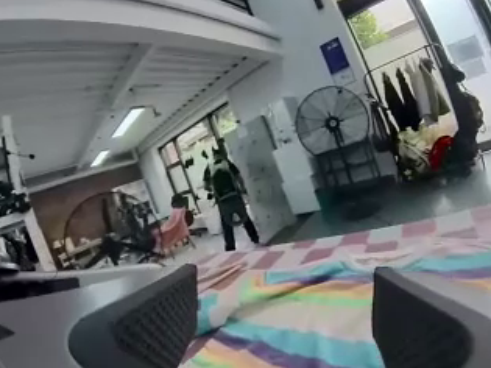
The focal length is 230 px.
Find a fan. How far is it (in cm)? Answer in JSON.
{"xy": [331, 117], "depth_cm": 242.0}
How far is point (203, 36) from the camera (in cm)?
221.1
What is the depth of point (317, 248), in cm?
51.4
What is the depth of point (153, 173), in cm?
528.9
